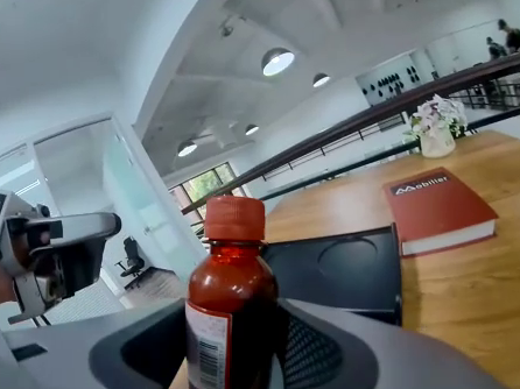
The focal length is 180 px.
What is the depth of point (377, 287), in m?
0.151
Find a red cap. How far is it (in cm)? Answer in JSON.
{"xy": [236, 217], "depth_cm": 8.4}
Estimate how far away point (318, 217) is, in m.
0.524
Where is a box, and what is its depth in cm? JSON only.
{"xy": [339, 269], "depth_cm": 20.7}
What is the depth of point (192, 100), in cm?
414.1
